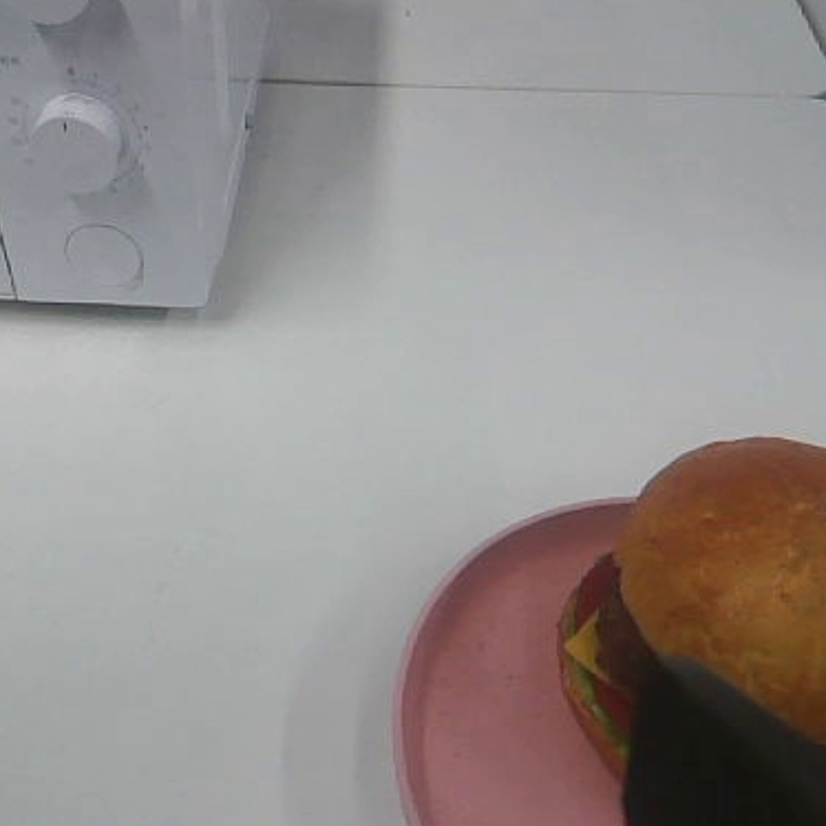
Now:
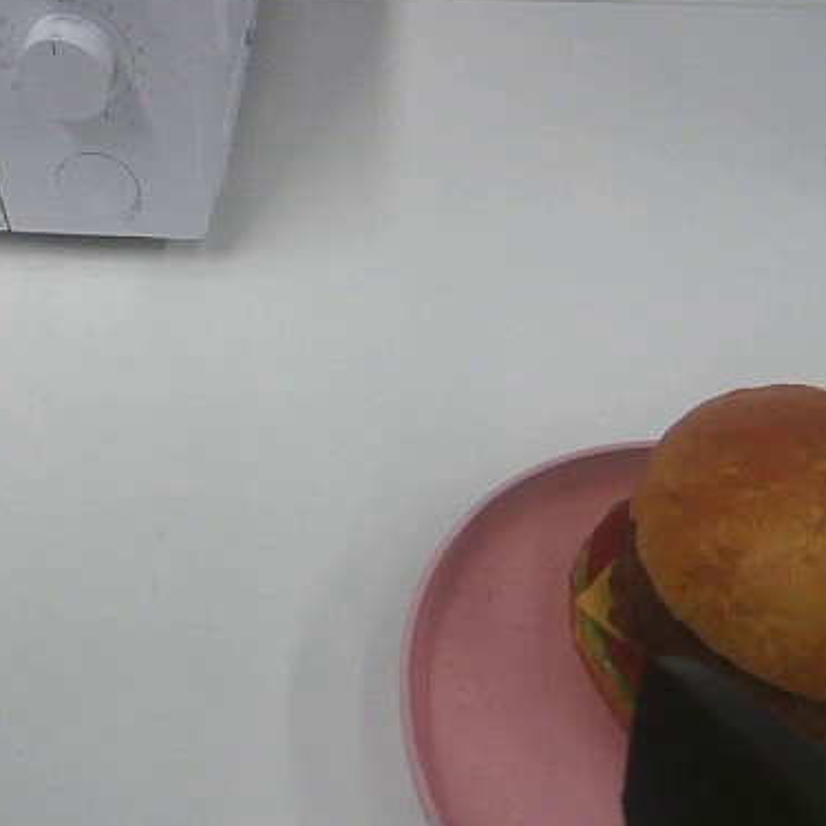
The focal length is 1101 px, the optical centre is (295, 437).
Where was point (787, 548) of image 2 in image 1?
[764, 587]
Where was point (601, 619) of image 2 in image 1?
[589, 663]
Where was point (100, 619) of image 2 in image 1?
[99, 668]
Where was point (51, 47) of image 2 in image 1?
[63, 124]
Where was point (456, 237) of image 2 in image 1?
[445, 307]
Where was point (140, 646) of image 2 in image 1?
[138, 694]
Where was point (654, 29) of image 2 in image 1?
[632, 117]
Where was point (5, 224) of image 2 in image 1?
[13, 293]
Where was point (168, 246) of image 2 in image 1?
[169, 314]
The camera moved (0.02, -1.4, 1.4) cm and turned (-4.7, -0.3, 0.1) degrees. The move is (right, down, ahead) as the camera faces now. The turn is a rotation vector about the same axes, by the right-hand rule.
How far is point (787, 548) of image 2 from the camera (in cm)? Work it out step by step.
Same point in image 1: (764, 587)
Lens distortion: small
Without the rotation = (764, 587) rotated by (4.7, 0.3, -0.1) degrees = (767, 495)
Parallax in y = 495 - 548 = -53 px
Pixels from centre = 495 - 437 = 58 px
Depth = (focal length × move down - pixels from centre × move ahead) / parallax = (1101 × (-1.4) - 58 × 1.4) / (-53) = (-1541.4 - 81.2) / (-53) = -1622.6 / (-53) = 30.6 cm
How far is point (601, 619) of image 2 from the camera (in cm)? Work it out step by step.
Same point in image 1: (589, 663)
Lens distortion: small
Without the rotation = (589, 663) rotated by (4.7, 0.3, -0.1) degrees = (592, 570)
Parallax in y = 570 - 619 = -49 px
Pixels from centre = 570 - 437 = 133 px
Depth = (focal length × move down - pixels from centre × move ahead) / parallax = (1101 × (-1.4) - 133 × 1.4) / (-49) = (-1541.4 - 186.2) / (-49) = -1727.6 / (-49) = 35.3 cm
